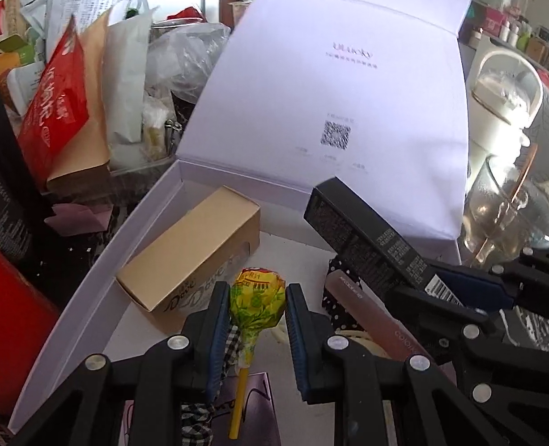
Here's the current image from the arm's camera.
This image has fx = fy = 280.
The range from the camera to point [111, 277] is 0.146 metres.
The depth of the open white box near [85, 297] is 0.126 metres.
Measured point to point, the lollipop near [257, 295] and the gold carton near [190, 256] are 0.066 metres apart.
